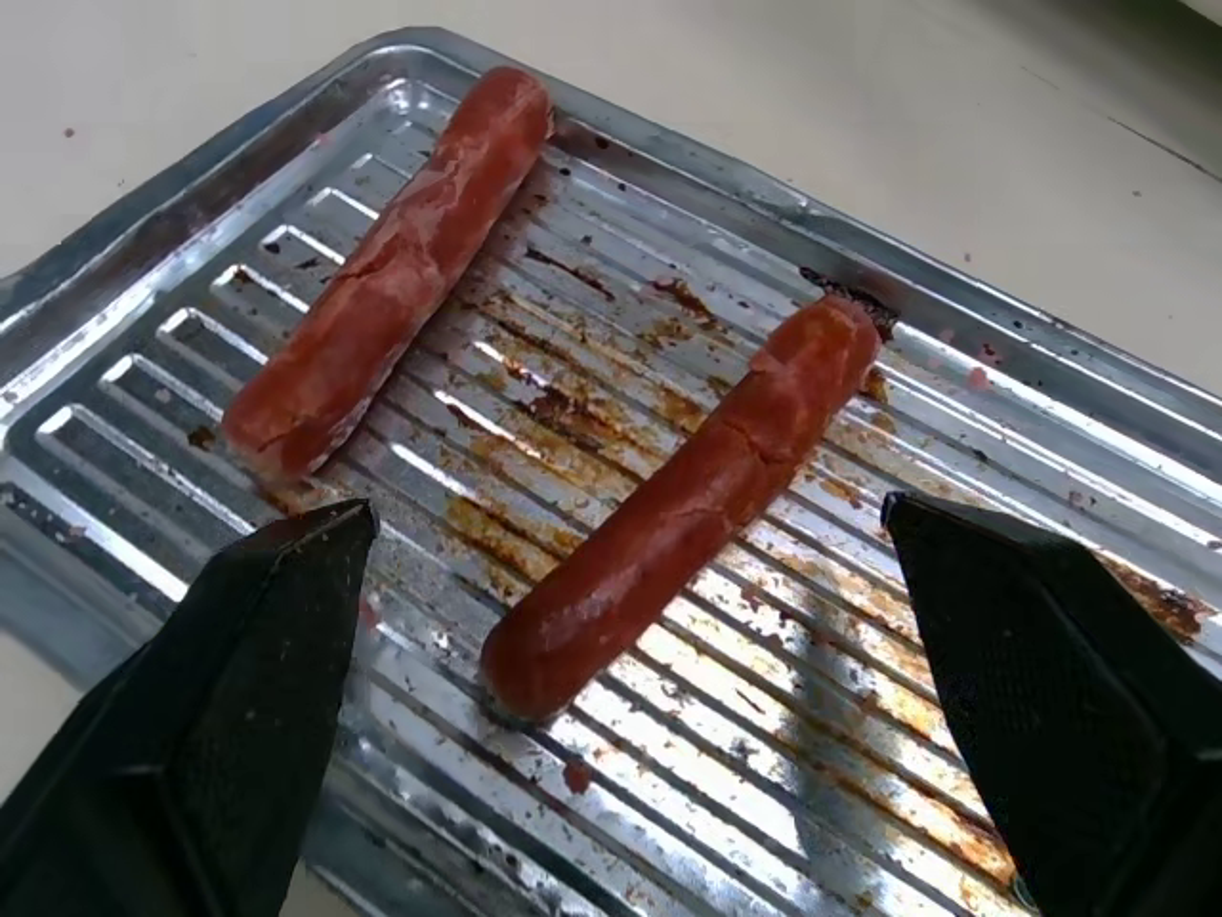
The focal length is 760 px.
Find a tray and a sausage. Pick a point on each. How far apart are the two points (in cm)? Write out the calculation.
Tray: at (170, 190), depth: about 14.5 cm
Sausage: at (688, 503), depth: about 11.4 cm
Gap in the image plane: about 11.2 cm
Depth gap = 14.5 - 11.4 = 3.1 cm
Distance = sqrt(gap in the image plane^2 + depth gap^2) = sqrt(11.2^2 + 3.1^2) = 11.6 cm
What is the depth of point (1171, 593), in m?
0.127
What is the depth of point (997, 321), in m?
0.144
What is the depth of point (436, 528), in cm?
12.1
